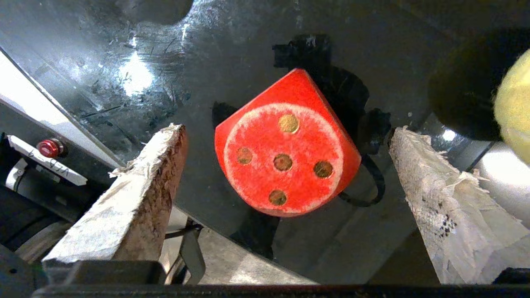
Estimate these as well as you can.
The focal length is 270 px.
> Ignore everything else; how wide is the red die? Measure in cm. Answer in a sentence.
To grasp the red die, the gripper must open about 4.6 cm.
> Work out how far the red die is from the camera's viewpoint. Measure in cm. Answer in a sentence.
The distance between the camera and the red die comes out to 9.6 cm.
